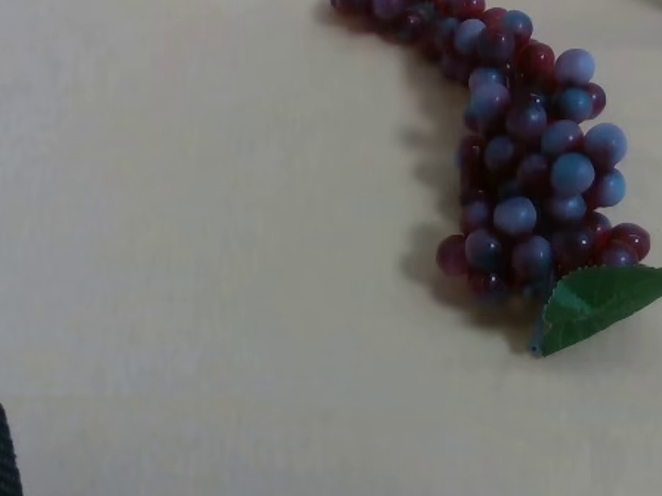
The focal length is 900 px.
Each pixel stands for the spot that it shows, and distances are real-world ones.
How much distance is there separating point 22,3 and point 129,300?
20.8 centimetres

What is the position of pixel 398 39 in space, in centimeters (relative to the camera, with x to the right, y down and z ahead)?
(3.6, -11.3, 48.6)

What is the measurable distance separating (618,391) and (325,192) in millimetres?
162

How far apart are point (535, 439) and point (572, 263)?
7.3 centimetres

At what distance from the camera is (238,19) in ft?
1.644

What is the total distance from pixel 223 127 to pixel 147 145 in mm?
39

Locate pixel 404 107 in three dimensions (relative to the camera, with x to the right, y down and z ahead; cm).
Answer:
(3.8, -7.3, 46.4)

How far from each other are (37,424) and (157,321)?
0.064m

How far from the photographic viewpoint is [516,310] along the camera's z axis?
39.8 cm

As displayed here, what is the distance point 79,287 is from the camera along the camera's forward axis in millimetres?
412

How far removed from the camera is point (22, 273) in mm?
417

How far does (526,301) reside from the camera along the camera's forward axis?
1.309 feet

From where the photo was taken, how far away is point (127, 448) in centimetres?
37.1

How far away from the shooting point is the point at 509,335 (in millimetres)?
392

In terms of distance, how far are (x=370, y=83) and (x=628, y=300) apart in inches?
7.31

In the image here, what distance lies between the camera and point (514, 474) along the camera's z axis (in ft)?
1.176

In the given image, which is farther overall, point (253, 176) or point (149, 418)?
point (253, 176)

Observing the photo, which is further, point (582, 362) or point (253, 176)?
point (253, 176)

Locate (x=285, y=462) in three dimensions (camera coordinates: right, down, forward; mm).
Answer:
(-18, 87, 365)

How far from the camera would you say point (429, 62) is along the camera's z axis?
478mm
